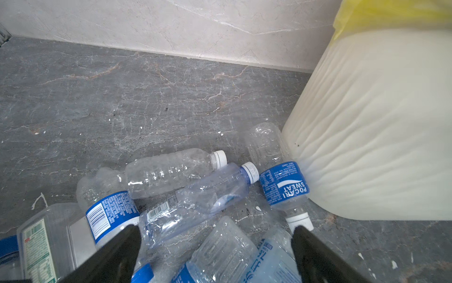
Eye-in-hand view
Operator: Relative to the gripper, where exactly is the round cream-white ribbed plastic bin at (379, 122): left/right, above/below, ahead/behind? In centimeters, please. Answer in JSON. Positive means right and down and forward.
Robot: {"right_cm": 13.7, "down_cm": -4.2, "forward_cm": 6.1}
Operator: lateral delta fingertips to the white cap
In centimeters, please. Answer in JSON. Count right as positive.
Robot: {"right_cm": 6.1}
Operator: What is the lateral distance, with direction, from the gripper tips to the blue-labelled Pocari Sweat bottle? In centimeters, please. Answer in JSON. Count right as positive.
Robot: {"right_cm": 9.5}
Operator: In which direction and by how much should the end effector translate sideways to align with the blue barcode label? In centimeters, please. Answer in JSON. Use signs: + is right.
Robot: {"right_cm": -13.8}
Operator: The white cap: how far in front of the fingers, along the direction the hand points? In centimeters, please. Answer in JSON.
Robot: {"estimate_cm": 14.0}
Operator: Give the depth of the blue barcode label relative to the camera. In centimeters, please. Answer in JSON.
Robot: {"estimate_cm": 20.5}
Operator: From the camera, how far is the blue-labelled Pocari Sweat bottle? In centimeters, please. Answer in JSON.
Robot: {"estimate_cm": 22.4}
